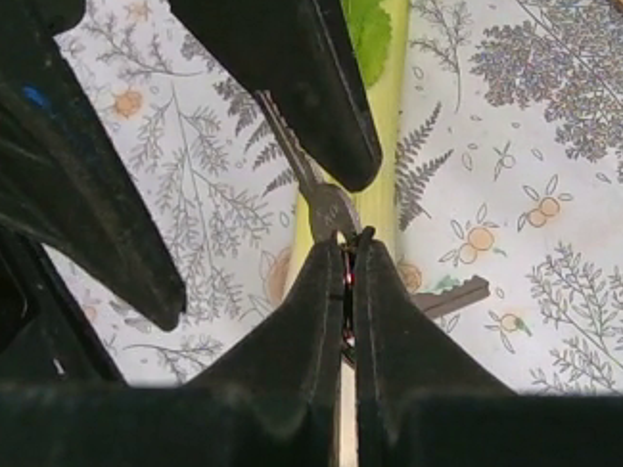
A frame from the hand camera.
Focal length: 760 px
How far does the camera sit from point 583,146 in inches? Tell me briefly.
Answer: It's 14.0 inches away.
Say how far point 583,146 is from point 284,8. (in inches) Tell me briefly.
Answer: About 9.4 inches apart.
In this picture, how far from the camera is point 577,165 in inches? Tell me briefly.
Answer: Maybe 14.0 inches.
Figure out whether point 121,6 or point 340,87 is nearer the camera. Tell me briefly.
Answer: Pretty sure it's point 340,87.
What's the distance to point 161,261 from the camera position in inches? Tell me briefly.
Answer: About 5.5 inches.
